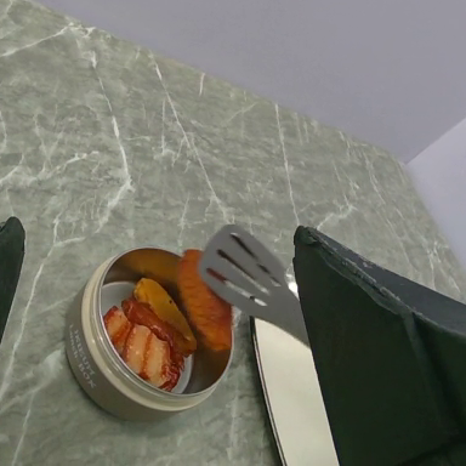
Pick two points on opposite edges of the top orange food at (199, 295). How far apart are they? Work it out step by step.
Actual size ~ 7.3 cm
Edges: (181, 260), (228, 348)
Size in pixels = sqrt((228 - 181)**2 + (348 - 260)**2) = 100 px
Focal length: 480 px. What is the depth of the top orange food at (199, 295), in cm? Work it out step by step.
Depth = focal length * actual size / size in pixels = 480 * 7.3 / 100 = 35.0 cm
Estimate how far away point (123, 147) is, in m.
0.500
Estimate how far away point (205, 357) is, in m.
0.355
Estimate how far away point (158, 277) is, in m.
0.382
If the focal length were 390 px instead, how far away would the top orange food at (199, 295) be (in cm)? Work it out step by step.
Depth = focal length * actual size / size in pixels = 390 * 7.3 / 100 = 28.5 cm
